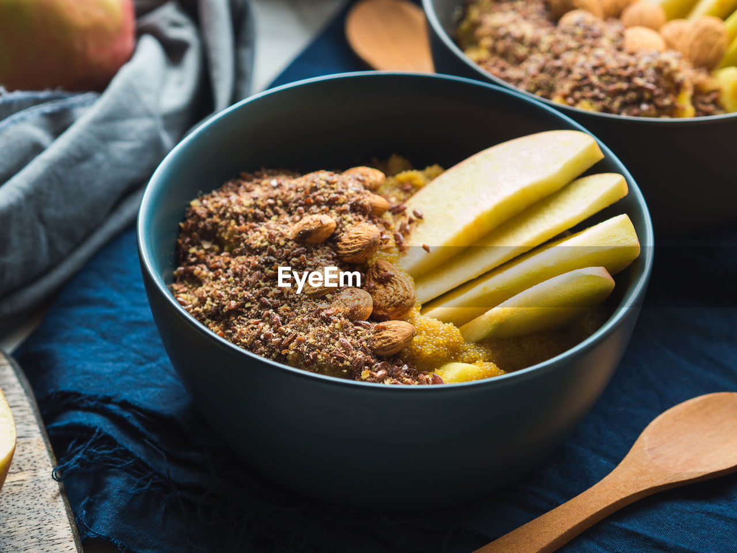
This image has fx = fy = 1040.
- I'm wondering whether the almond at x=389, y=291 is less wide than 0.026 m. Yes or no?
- Yes
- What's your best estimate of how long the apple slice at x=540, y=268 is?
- Around 0.07 m
